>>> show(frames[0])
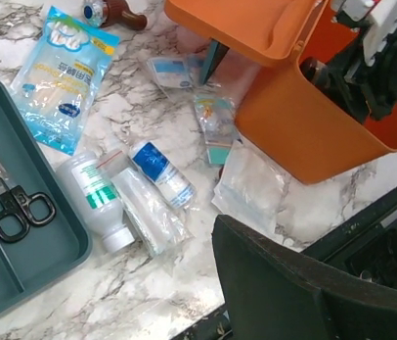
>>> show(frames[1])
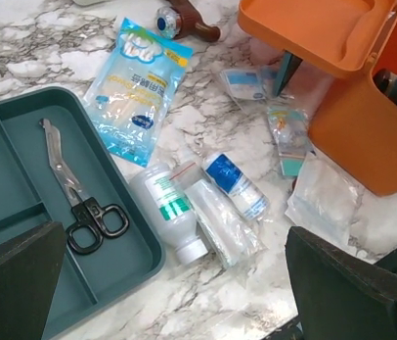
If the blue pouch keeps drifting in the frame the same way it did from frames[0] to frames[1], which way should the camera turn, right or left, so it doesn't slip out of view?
right
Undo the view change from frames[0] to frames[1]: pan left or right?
right
